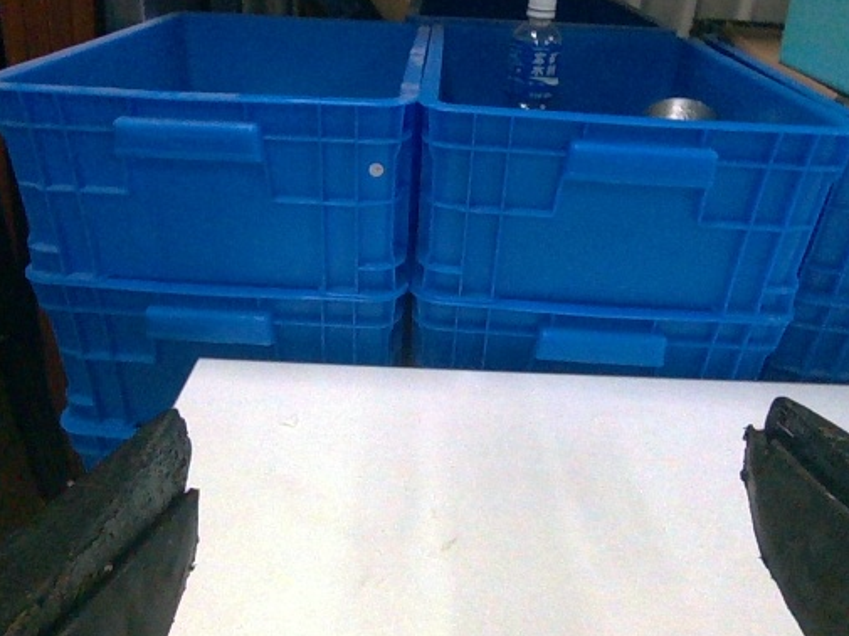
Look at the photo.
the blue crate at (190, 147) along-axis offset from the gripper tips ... 38.2 centimetres
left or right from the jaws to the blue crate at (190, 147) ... Left
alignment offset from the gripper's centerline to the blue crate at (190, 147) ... Left: 16.3 centimetres, down: 9.0 centimetres
